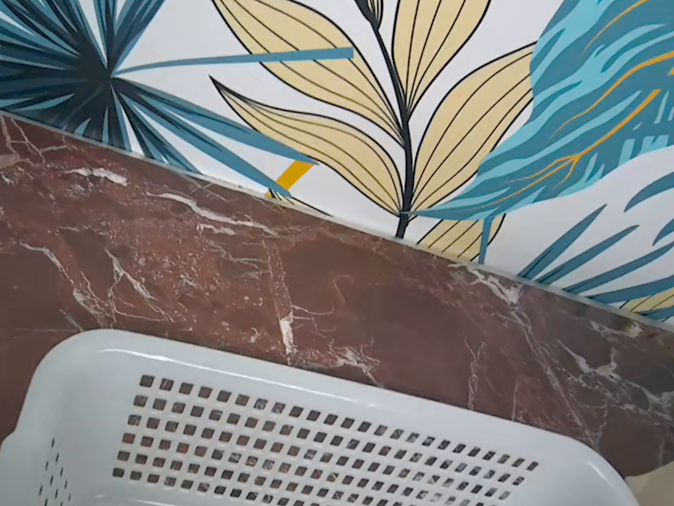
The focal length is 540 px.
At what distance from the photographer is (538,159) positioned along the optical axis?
630 millimetres

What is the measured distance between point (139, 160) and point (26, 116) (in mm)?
124

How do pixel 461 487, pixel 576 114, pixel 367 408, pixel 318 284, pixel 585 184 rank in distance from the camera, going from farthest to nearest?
pixel 585 184 > pixel 576 114 > pixel 318 284 > pixel 461 487 > pixel 367 408

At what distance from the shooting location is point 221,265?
469mm

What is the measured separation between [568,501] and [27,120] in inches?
21.18

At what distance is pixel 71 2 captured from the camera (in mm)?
446

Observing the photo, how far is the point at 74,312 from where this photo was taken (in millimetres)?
363

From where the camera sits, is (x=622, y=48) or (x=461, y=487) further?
(x=622, y=48)

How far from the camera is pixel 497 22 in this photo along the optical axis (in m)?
0.53

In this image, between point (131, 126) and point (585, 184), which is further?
point (585, 184)

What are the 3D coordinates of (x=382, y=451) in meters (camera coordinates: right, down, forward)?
(0.025, 0.110, 0.322)

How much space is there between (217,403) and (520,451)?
18.5 cm

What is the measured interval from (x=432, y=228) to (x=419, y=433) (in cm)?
37.1

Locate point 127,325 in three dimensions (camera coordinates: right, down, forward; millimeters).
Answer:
(-156, 51, 378)

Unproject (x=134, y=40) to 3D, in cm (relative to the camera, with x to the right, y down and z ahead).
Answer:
(-18.3, -17.7, 47.6)

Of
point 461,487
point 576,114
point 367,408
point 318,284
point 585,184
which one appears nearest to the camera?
point 367,408

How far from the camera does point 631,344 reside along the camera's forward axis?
70.8cm

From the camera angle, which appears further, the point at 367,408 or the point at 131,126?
the point at 131,126

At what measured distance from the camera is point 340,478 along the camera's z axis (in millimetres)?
323

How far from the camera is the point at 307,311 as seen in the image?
482 millimetres

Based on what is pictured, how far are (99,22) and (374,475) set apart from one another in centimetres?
41.1

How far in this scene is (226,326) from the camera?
425mm

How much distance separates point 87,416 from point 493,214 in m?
0.52
